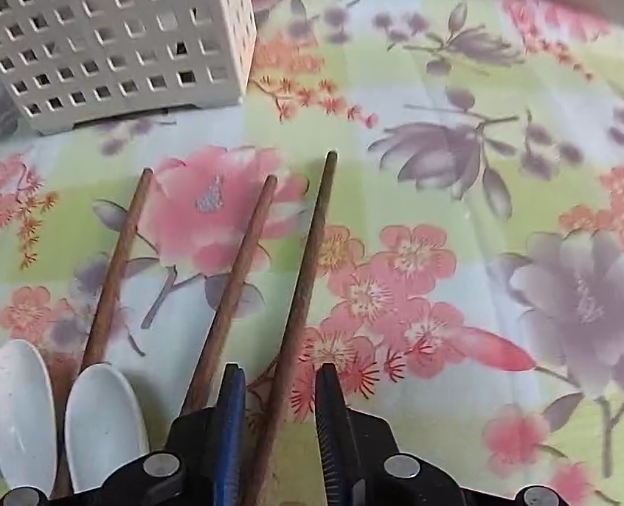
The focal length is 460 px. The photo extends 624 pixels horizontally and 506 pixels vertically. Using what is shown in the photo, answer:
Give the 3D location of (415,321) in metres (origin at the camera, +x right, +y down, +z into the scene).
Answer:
(0.037, 0.024, 0.159)

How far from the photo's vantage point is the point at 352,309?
0.537ft

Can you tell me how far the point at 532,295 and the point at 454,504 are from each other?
0.115 metres

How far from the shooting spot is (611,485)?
0.116 metres

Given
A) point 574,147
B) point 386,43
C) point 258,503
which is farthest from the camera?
point 386,43

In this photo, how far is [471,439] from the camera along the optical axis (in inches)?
5.23

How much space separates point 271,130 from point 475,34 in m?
0.164

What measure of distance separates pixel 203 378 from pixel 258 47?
0.216 m

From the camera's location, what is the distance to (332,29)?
0.277 metres

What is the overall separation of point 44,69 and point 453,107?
0.731 feet

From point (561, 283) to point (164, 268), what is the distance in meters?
0.162

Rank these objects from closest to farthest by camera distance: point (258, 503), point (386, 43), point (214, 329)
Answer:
point (258, 503), point (214, 329), point (386, 43)

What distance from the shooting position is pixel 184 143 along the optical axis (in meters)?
0.224

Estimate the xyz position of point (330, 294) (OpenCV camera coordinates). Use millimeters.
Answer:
(7, 15, 168)

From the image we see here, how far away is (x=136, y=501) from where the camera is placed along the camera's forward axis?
63 millimetres

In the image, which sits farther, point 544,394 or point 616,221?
point 616,221

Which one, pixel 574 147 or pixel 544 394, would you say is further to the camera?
pixel 574 147

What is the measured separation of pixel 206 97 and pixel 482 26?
0.637 ft

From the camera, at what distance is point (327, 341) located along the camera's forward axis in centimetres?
15.7

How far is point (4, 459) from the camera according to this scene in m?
0.125

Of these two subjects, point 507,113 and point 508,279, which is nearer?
point 508,279

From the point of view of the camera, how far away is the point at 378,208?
0.189 m

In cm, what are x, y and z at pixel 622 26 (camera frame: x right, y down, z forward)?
(25.8, -18.6, 27.3)
